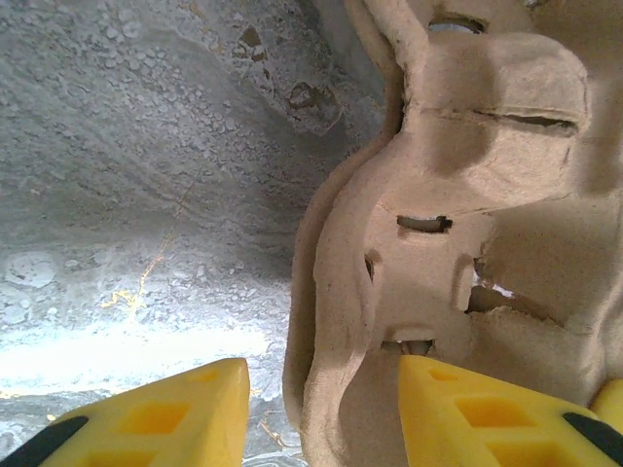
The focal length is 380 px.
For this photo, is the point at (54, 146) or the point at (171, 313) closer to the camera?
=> point at (54, 146)
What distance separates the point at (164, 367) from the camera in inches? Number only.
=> 5.1
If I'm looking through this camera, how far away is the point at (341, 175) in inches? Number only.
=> 3.5
